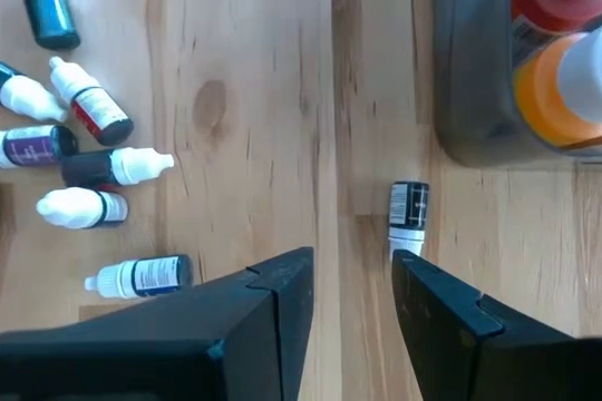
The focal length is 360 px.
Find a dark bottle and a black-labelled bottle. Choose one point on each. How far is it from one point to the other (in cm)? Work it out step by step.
Dark bottle: at (55, 32), depth ≈ 17.5 cm
Black-labelled bottle: at (99, 113), depth ≈ 16.8 cm
Offset across the image ≈ 4.8 cm
Depth offset = 17.5 - 16.8 = 0.7 cm
Straight-line distance = sqrt(offset across the image^2 + depth offset^2) = sqrt(4.8^2 + 0.7^2) = 4.9 cm
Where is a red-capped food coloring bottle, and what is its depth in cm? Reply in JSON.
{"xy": [545, 18], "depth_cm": 12.3}
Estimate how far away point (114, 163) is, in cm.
16.9
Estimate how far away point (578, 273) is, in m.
0.198
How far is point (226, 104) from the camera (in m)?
0.190
